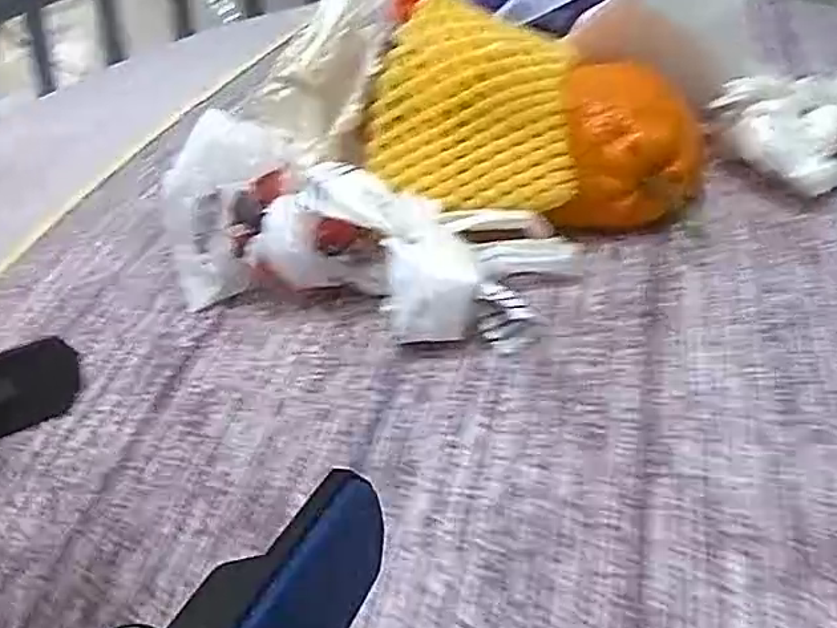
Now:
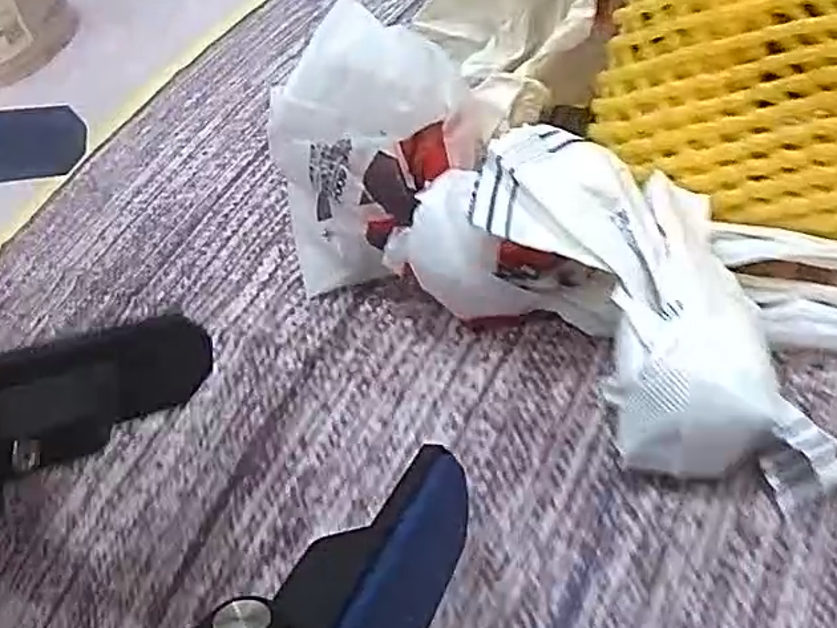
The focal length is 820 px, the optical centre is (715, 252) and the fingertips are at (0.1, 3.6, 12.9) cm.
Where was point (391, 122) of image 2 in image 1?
[246, 172]
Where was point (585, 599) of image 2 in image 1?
[384, 415]
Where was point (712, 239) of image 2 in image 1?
[441, 220]
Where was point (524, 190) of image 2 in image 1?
[328, 196]
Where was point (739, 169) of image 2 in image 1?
[453, 181]
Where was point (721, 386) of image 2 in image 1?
[446, 270]
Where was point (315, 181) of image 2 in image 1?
[196, 224]
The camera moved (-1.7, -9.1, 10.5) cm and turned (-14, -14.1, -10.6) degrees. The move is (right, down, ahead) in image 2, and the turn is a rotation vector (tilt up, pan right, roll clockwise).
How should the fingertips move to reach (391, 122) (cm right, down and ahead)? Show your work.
Match in image 1: (246, 172)
Lens distortion: too large to triangulate
Depth ≈ 17.3 cm
Right of the camera ≈ -7.3 cm
Down from the camera ≈ -2.9 cm
Offset = (right, down, depth) − fingertips = (-7.3, -2.9, 17.3) − (0.1, 3.6, 12.9) = (-7.4, -6.5, 4.4) cm
Between the fingers? no
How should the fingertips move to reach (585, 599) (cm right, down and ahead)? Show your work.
Match in image 1: (384, 415)
Lens distortion: significant, but it mostly cancels in the depth
With the camera's turn undone = (384, 415) rotated by (14, 14.1, 10.6) degrees = (599, 168)
Parallax in y = 168 − 599 = -431 px
Pixels from centre = 168 − 252 = -84 px
Depth = (focal length × move down − pixels from centre × move ahead) ÷ parallax = (820 × (-9.1) − (-84) × 10.5) ÷ (-431) = (-7462 − (-882)) ÷ (-431) = -6580 ÷ (-431) = 15.3 cm
Right of the camera ≈ -2.6 cm
Down from the camera ≈ 7.0 cm
Offset = (right, down, depth) − fingertips = (-2.6, 7.0, 15.3) − (0.1, 3.6, 12.9) = (-2.7, 3.4, 2.4) cm
Between the fingers? no
